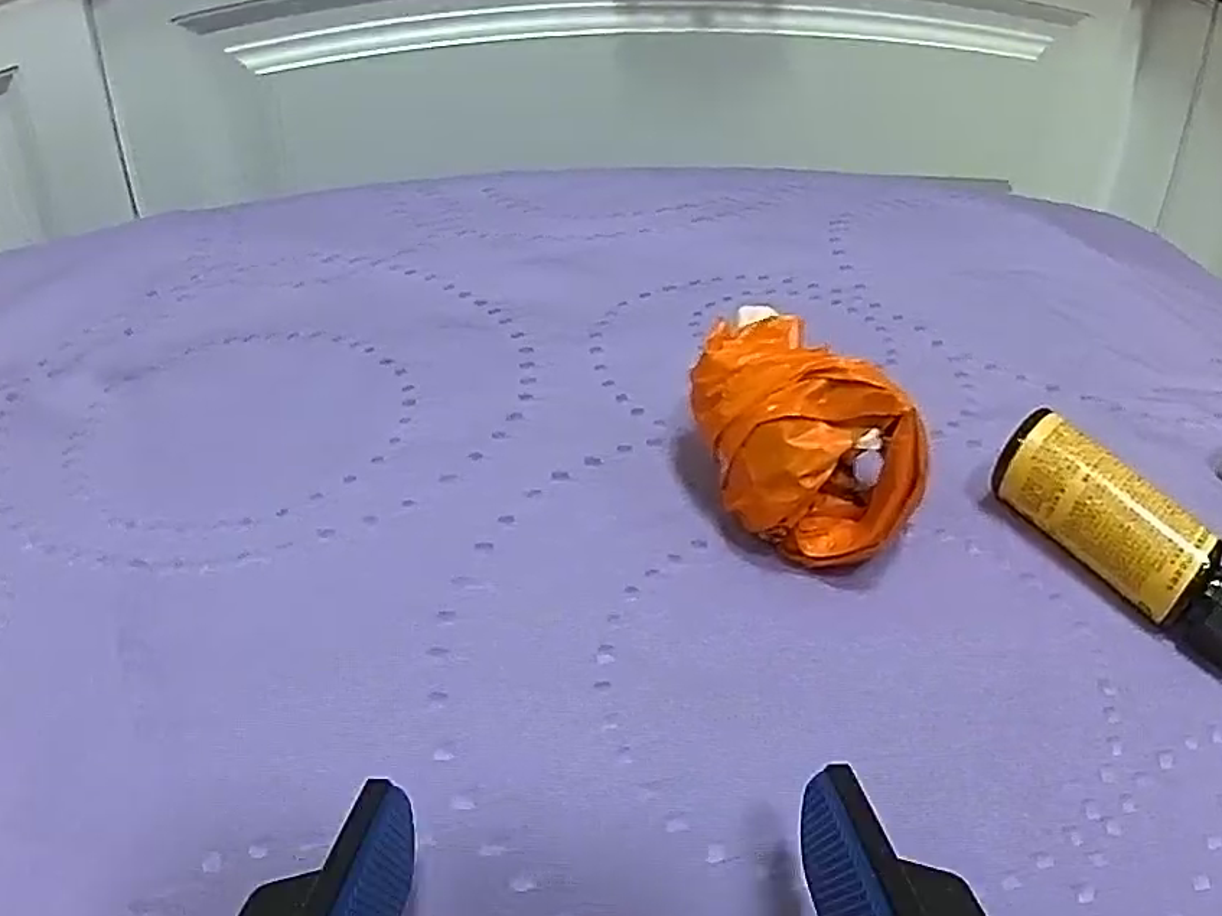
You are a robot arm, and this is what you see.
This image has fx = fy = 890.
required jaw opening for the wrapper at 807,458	5.4 cm
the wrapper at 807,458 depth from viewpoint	16.5 cm
